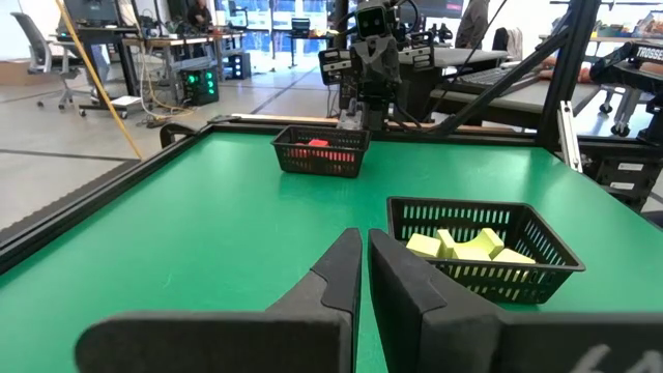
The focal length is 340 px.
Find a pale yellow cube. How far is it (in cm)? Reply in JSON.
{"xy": [422, 244], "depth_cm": 33.0}
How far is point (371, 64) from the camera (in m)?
0.480
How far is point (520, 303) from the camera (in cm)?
29.9
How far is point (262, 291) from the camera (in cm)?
31.2
